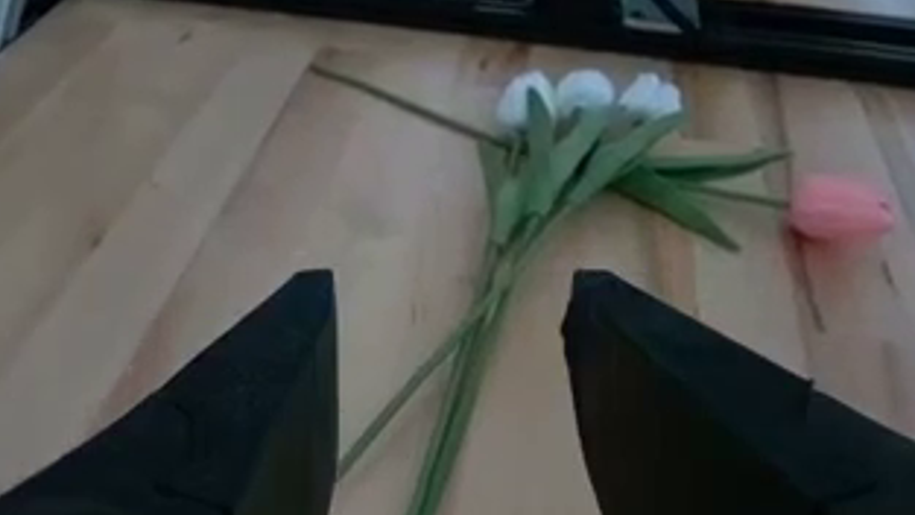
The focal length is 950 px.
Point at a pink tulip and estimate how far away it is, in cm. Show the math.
Position in the image: (840, 206)
Opposite edges: (790, 209), (893, 209)
Size in the image = 893 − 790 = 103 px
True size ≈ 4.8 cm
Depth = focal length × true size / size in the image = 950 × 4.8 / 103 = 44.3 cm
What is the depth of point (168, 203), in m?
0.474
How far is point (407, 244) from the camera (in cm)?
45.3
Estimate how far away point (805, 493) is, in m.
0.060
